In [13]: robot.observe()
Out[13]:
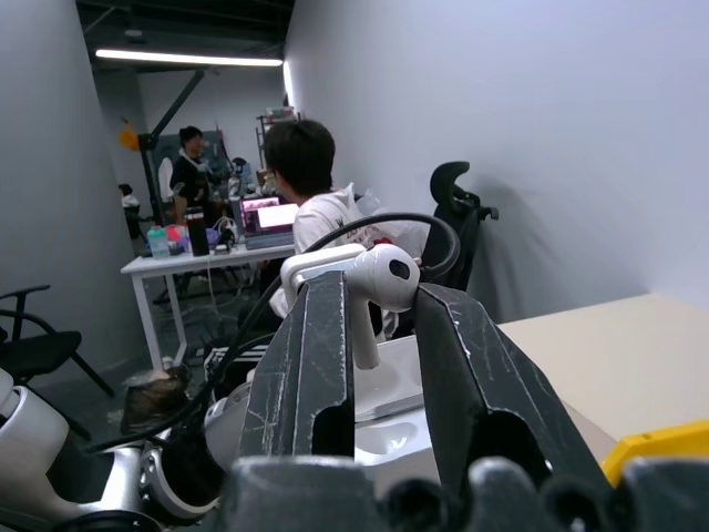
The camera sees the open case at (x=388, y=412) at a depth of 57 cm.
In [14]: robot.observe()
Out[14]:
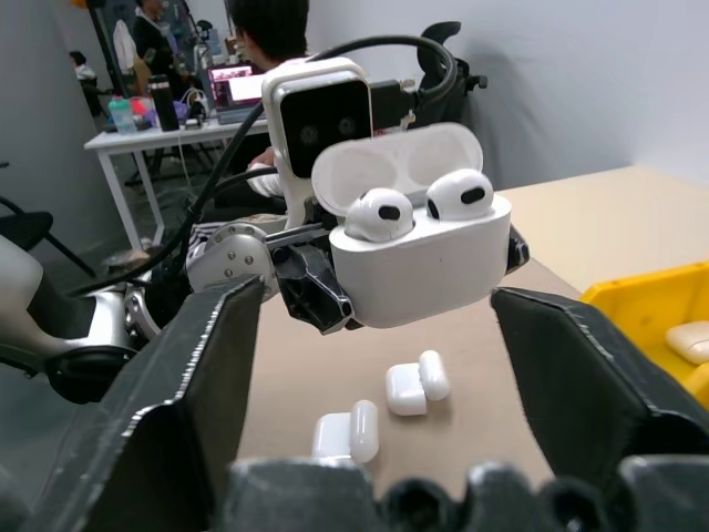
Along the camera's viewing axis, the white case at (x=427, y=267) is 13 cm out.
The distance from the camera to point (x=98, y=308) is 32 cm.
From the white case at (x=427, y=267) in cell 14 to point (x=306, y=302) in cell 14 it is 6 cm.
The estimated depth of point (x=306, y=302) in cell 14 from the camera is 17 cm.
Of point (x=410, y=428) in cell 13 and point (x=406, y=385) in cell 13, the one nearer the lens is point (x=410, y=428) in cell 13.
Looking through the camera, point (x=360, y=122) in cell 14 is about 21 cm away.
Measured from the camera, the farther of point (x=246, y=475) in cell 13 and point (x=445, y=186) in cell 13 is point (x=445, y=186) in cell 13.
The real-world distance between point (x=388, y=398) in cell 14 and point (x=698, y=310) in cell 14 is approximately 30 cm.
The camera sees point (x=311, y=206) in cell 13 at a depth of 122 cm.
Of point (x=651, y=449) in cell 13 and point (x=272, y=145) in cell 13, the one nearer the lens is point (x=651, y=449) in cell 13.
